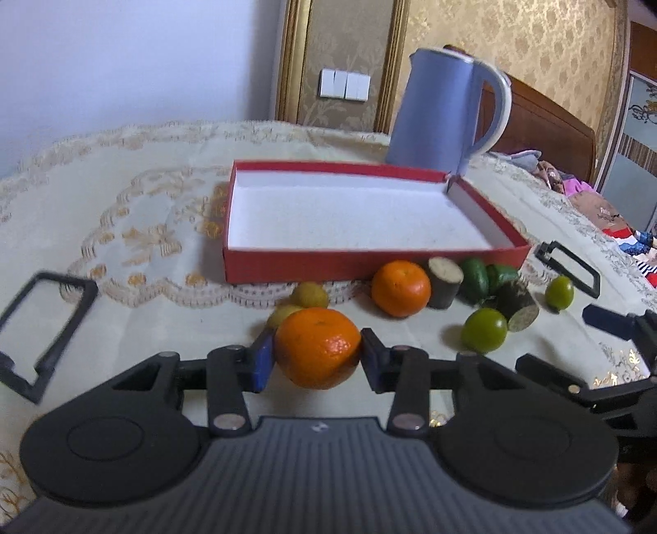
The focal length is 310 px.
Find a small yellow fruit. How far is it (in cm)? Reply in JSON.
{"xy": [308, 293], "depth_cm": 21.2}
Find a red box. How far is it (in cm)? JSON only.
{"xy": [299, 221], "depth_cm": 32.0}
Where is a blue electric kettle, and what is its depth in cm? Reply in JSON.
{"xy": [434, 128], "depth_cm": 44.9}
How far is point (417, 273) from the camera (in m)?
0.226
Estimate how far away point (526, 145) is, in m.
1.261
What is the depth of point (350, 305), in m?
0.233
